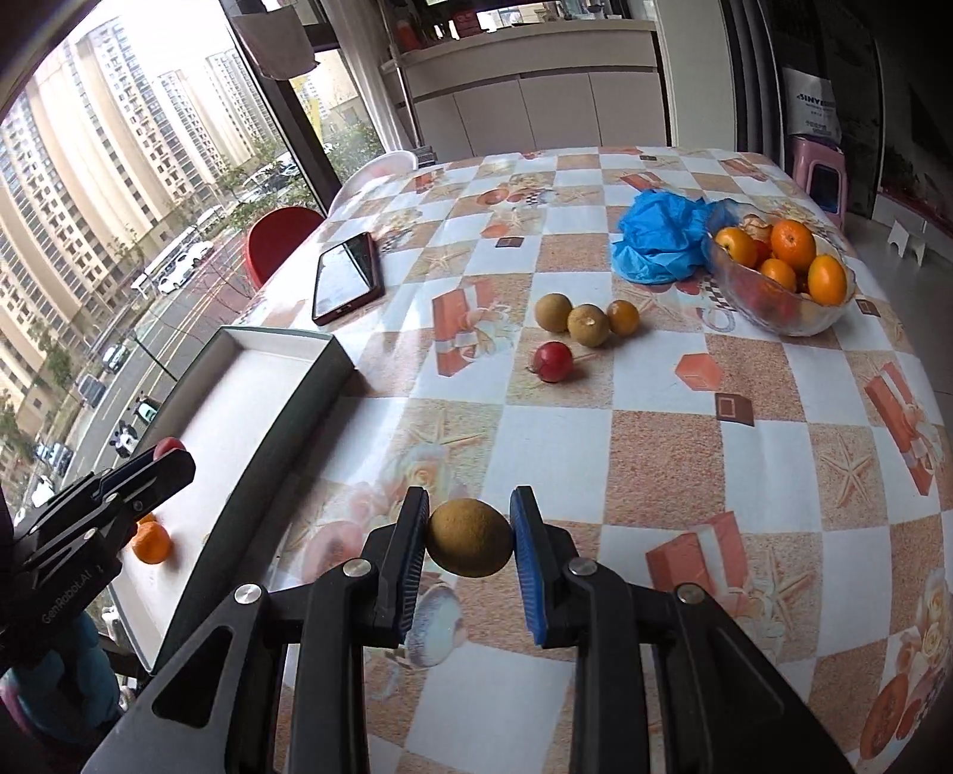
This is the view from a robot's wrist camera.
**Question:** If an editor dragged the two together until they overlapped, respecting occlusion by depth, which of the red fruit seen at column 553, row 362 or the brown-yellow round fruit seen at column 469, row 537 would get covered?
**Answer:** the red fruit

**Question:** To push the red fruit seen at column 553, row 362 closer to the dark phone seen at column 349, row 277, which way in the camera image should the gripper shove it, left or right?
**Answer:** left

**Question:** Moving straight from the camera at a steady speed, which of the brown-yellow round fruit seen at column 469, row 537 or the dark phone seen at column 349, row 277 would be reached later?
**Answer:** the dark phone

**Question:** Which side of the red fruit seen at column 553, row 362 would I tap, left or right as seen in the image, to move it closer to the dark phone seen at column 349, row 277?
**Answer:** right

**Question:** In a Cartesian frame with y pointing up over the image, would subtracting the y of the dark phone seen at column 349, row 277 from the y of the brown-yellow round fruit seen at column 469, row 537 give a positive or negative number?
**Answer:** negative

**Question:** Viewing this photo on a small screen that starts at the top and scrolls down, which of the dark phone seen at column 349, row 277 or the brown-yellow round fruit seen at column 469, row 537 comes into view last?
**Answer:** the brown-yellow round fruit

